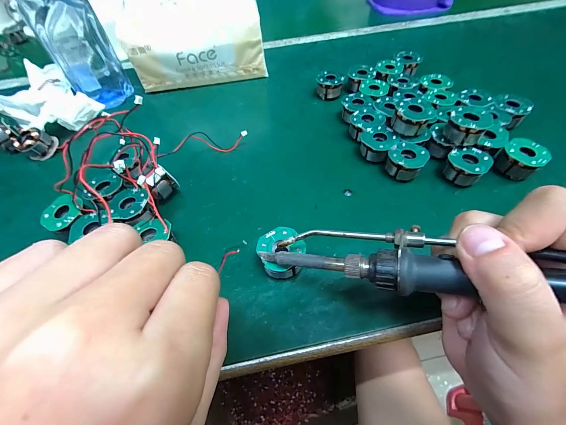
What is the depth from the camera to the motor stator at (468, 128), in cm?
21.7
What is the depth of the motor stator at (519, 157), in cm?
21.8
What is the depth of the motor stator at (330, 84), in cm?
30.3
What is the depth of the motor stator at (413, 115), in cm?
22.7
